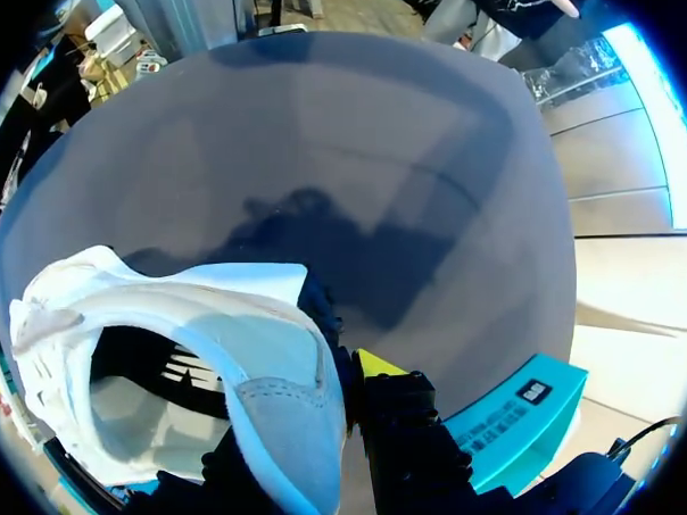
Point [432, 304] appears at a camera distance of 28.2 cm.
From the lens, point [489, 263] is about 30.5 cm away.
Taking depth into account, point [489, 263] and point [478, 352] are 13.7 cm apart.
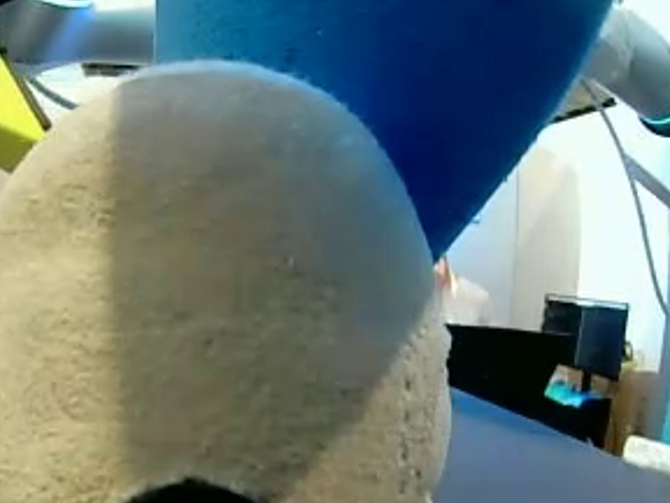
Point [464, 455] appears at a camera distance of 33.3 cm.
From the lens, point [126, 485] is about 4.6 cm away.
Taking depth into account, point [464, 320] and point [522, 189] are 132.6 cm apart.
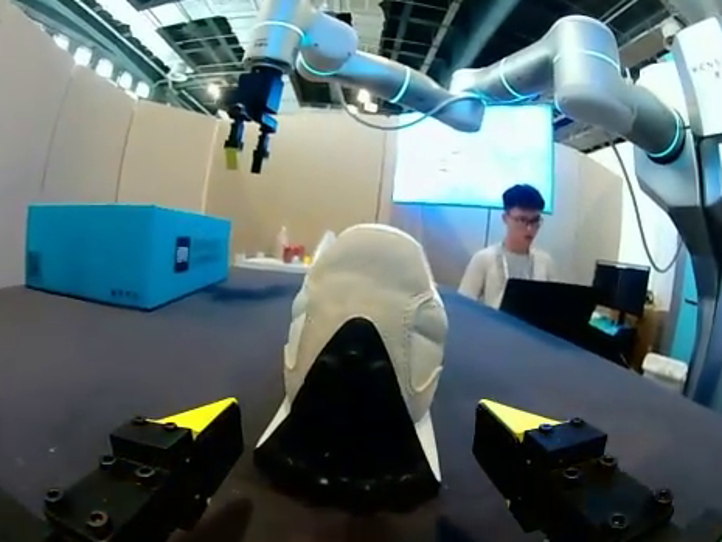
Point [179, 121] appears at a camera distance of 218.5 cm.
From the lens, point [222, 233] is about 66.9 cm away.
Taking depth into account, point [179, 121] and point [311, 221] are 141.9 cm apart.
